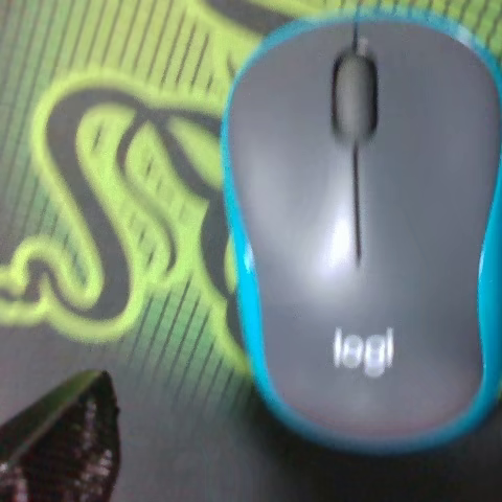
**Question:** how should the end effector move to reach the mouse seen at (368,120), relative to itself
Report lengths in cm. Format: JSON Count right and up and forward as positive.
**Answer:** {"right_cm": 0.2, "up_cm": 5.2, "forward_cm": 2.2}

